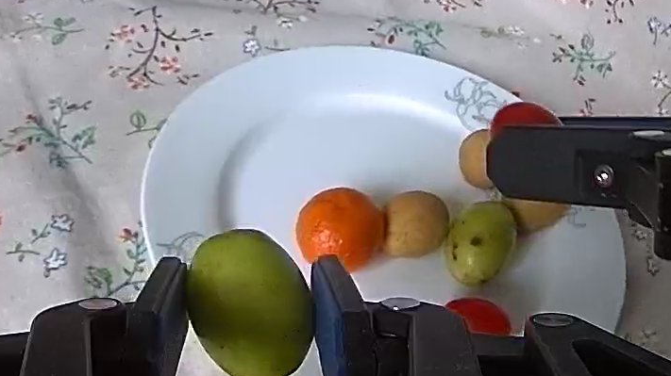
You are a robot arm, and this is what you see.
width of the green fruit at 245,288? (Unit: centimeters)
2.6 centimeters.
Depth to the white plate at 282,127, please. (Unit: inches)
12.7 inches.
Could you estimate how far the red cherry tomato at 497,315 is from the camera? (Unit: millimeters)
235 millimeters.
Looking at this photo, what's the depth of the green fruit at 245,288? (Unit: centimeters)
13.9 centimeters.
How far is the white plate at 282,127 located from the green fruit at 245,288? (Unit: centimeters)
18.5 centimeters.
